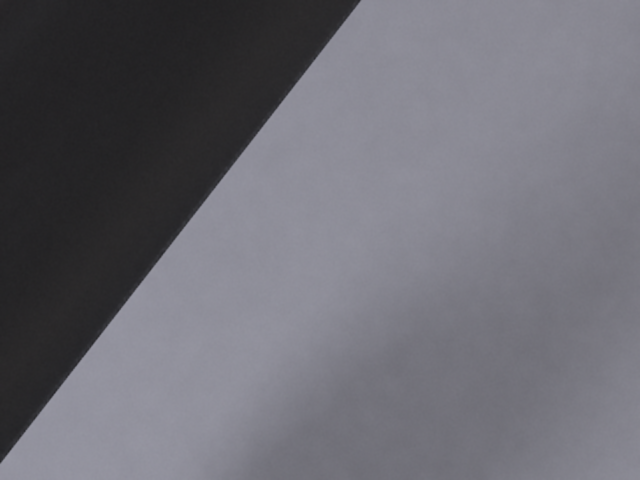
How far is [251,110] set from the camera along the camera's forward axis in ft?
1.508

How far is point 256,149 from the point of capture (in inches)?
38.28

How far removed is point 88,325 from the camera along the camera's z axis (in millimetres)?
430

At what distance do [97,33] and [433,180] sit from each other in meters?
0.542

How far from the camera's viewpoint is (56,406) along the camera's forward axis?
927 mm

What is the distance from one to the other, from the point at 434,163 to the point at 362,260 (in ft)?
0.196

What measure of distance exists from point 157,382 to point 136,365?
0.013 metres

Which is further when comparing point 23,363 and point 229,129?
point 229,129

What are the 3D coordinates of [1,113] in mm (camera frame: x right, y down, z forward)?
(-66, -26, 422)

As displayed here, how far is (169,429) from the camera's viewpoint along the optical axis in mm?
923

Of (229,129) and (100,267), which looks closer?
(100,267)

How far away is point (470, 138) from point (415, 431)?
14.7cm

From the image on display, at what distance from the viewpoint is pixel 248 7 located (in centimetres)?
45.2

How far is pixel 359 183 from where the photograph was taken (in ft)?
3.170

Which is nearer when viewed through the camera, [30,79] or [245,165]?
[30,79]

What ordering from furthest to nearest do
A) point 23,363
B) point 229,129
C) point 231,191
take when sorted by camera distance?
point 231,191 → point 229,129 → point 23,363

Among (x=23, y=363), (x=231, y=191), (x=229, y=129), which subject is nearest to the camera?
(x=23, y=363)

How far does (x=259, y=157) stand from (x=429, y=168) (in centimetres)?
8.1

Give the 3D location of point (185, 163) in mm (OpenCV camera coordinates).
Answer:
(-29, -16, 441)

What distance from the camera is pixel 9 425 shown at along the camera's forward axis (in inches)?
16.39

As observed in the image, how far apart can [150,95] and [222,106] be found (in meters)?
0.020

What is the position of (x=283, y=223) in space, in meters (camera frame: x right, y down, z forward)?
(-0.017, -0.008, 0.959)

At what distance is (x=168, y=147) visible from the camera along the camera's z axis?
43.7 cm
